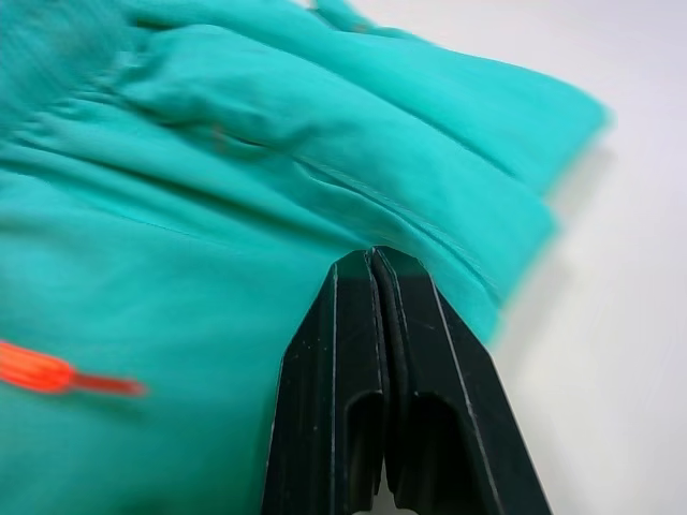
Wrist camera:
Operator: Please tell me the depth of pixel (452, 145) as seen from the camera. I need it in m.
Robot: 0.115 metres
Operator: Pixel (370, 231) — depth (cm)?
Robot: 10.1 centimetres
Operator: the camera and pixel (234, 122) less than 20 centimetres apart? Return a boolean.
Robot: true
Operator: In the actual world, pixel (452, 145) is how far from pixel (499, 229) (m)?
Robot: 0.028 metres
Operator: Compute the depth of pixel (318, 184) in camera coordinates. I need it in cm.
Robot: 10.8 centimetres
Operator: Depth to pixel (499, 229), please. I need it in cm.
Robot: 10.3 centimetres
